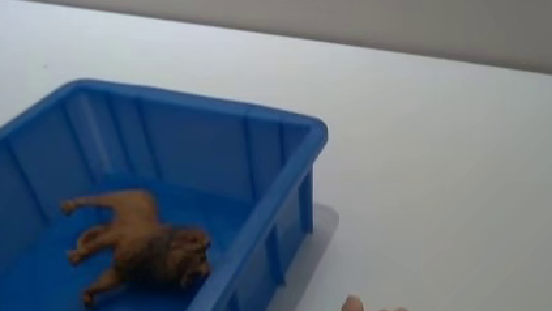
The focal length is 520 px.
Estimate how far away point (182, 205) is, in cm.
35.1
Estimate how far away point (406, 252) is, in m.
0.325
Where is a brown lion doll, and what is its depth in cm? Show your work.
Location: (154, 251)
Opposite edges: (67, 256), (202, 228)
Apparent size = sqrt((202 - 67)^2 + (256 - 228)^2) = 138 px
Actual size ≈ 7.4 cm
Distance from the camera = focal length * actual size / apparent size = 520 * 7.4 / 138 = 27.9 cm
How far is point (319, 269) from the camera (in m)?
0.314
